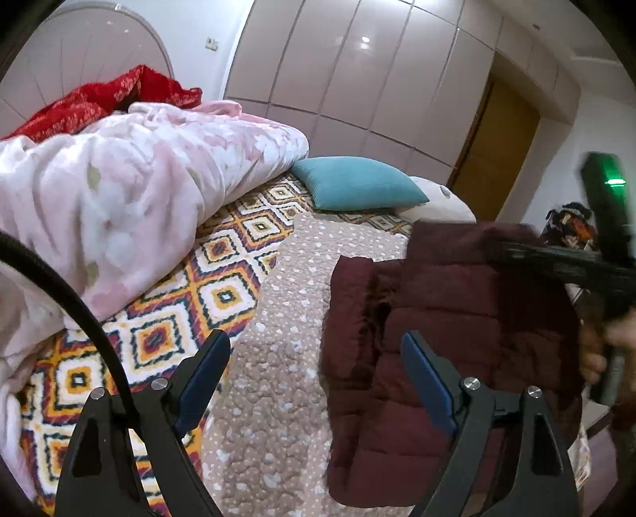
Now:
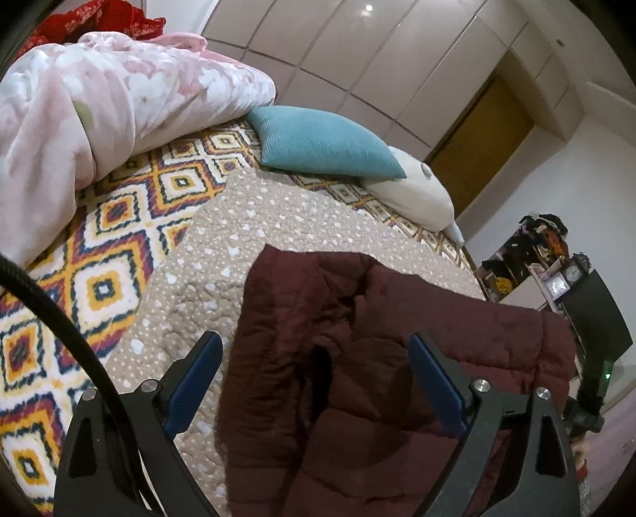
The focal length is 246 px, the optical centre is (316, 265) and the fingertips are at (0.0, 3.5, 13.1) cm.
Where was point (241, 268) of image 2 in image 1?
[320, 279]
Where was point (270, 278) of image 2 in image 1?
[345, 276]
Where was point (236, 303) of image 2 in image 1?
[321, 300]
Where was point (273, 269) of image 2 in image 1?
[346, 270]
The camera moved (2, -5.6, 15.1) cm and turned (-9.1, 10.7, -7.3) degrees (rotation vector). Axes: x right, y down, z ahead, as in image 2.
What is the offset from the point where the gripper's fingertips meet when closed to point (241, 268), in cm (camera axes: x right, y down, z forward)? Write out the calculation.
In image 1: (320, 279)
Lens distortion: too large to triangulate
Depth ≈ 31.2 cm
Right of the camera ≈ -9.9 cm
Down from the camera ≈ 0.4 cm
Offset = (right, down, depth) - fingertips = (-9.9, 0.4, 31.2) - (0.0, 3.5, 13.1) = (-9.9, -3.1, 18.1) cm
Between the fingers? no
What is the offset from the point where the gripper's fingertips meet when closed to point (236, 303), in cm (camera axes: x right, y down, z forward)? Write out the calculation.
In image 1: (321, 300)
Lens distortion: small
With the camera's turn undone = (321, 300) rotated by (9.1, -10.7, 7.3) degrees = (273, 258)
Parallax in y = 258 - 303 = -45 px
Pixels from centre = 258 - 265 = -7 px
Depth = (focal length · move down - pixels from centre · move ahead) / parallax = (246 · (-5.6) - (-7) · 15.1) / (-45) = (-1377.6 - (-105.7)) / (-45) = -1271.9 / (-45) = 28.3 cm
Right of the camera ≈ -9.6 cm
Down from the camera ≈ 4.6 cm
Offset = (right, down, depth) - fingertips = (-9.6, 4.6, 28.3) - (0.0, 3.5, 13.1) = (-9.6, 1.1, 15.2) cm
Between the fingers? no
